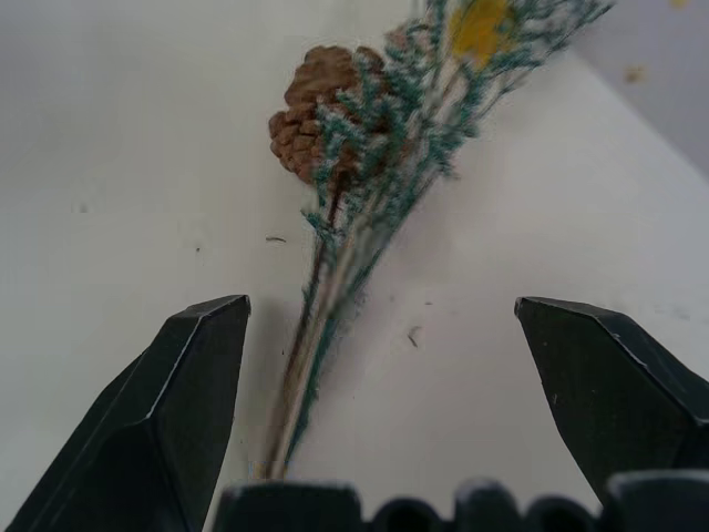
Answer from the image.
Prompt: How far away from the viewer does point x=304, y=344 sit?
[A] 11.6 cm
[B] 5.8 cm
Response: A

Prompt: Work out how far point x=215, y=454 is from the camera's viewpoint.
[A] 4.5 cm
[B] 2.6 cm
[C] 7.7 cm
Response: C

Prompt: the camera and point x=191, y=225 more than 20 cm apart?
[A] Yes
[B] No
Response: B

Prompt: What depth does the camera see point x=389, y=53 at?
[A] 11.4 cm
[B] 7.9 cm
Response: A

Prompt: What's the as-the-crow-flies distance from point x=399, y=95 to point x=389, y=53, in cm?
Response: 1.2 cm.

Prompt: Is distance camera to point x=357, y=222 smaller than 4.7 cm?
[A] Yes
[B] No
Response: B

